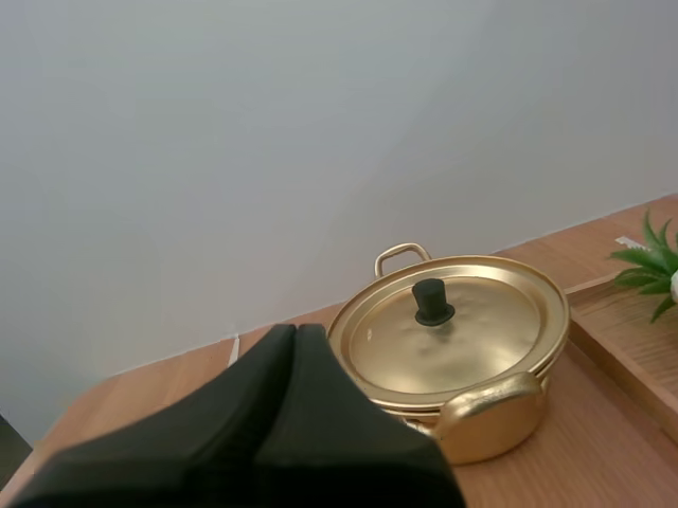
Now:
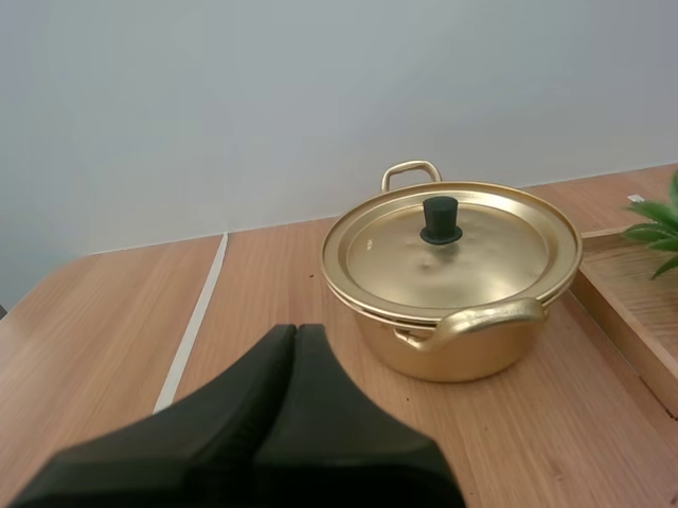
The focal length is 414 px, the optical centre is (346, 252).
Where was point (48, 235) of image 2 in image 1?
[68, 364]
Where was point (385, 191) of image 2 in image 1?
[378, 277]
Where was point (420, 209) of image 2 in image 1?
[411, 291]
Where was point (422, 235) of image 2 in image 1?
[417, 318]
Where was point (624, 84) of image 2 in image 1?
[582, 140]
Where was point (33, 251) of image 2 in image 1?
[54, 382]
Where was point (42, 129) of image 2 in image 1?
[59, 267]
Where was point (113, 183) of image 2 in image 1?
[126, 306]
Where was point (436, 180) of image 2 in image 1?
[426, 259]
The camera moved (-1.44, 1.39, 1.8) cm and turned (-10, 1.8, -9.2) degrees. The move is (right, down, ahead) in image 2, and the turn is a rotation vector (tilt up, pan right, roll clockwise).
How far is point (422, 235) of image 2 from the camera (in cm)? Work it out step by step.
In image 1: (417, 318)
Lens distortion: small
With the camera's turn undone = (417, 318) rotated by (10, -1.8, 9.2) degrees = (397, 255)
Shift in x = 397 − 422 = -25 px
Pixels from centre = 397 − 346 = 51 px
Depth = (focal length × move right − pixels from centre × move ahead) ÷ shift = (414 × (-1.44) − 51 × 1.8) ÷ (-25) = (-596.16 − 91.8) ÷ (-25) = -687.96 ÷ (-25) = 27.5 cm
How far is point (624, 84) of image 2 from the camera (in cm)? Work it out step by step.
In image 1: (582, 140)
Lens distortion: small
With the camera's turn undone = (582, 140) rotated by (10, -1.8, 9.2) degrees = (599, 102)
Shift in x = 599 − 624 = -25 px
Pixels from centre = 599 − 346 = 253 px
Depth = (focal length × move right − pixels from centre × move ahead) ÷ shift = (414 × (-1.44) − 253 × 1.8) ÷ (-25) = (-596.16 − 455.4) ÷ (-25) = -1051.56 ÷ (-25) = 42.1 cm
